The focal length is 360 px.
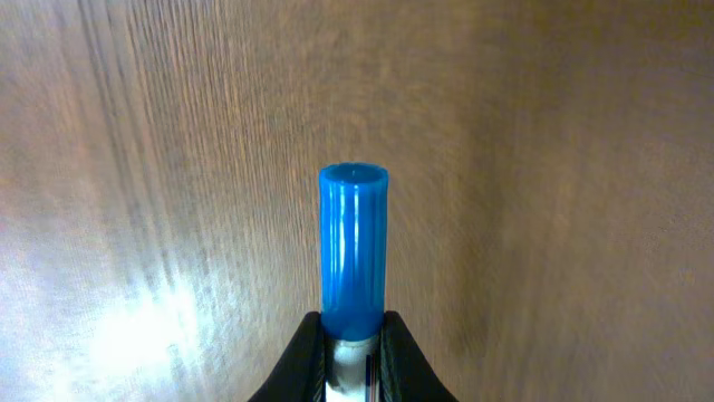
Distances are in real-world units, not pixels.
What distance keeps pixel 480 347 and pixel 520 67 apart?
0.398 feet

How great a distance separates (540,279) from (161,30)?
7.33 inches

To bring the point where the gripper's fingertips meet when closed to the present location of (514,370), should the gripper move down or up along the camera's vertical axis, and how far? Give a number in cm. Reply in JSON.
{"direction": "down", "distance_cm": 4.5}

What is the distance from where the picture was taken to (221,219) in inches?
6.37

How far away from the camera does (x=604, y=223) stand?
0.145 m

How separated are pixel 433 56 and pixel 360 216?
90 mm

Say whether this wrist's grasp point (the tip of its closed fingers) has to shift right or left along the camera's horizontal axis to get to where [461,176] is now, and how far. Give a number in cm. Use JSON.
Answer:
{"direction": "right", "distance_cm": 4.3}

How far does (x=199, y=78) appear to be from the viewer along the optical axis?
14.6 cm

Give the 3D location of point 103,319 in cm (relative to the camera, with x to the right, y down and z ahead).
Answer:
(-13.1, 6.1, 18.5)

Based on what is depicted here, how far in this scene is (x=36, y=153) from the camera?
16.3 centimetres

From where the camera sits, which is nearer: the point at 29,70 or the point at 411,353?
the point at 411,353

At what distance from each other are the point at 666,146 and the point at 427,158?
0.291ft

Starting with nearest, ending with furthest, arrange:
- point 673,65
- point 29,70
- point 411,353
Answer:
point 411,353 → point 673,65 → point 29,70

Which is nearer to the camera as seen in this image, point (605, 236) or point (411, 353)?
point (411, 353)

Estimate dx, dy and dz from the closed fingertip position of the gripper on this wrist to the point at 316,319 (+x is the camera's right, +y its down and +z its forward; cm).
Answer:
(-0.9, -0.6, -0.9)

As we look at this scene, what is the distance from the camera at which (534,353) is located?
0.164 metres

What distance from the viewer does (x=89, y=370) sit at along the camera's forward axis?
19.5 centimetres

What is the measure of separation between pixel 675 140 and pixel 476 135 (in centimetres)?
7.3

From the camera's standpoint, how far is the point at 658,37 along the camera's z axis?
125mm

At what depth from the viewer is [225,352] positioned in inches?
7.16

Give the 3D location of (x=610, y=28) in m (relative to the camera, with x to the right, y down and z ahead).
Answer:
(0.089, -0.061, 0.126)

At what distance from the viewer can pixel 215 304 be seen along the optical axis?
6.87 inches

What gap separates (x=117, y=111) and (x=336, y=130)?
9.5cm

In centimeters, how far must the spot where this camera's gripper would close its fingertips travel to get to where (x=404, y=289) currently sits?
7.0

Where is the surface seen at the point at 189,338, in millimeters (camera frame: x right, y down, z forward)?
(-85, 69, 182)

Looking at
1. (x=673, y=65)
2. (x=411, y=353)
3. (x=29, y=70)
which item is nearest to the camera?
(x=411, y=353)

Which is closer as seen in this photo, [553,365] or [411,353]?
[411,353]
